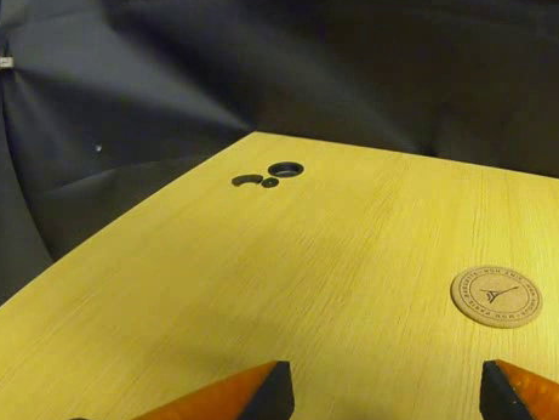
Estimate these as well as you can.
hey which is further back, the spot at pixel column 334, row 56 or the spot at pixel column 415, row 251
the spot at pixel column 334, row 56
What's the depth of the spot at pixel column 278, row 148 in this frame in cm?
63.2 cm
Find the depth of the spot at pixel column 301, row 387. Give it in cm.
24.7 cm
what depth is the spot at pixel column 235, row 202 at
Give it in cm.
48.8 cm
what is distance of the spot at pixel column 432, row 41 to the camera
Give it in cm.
44.7 cm
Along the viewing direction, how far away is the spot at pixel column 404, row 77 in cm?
50.4 cm
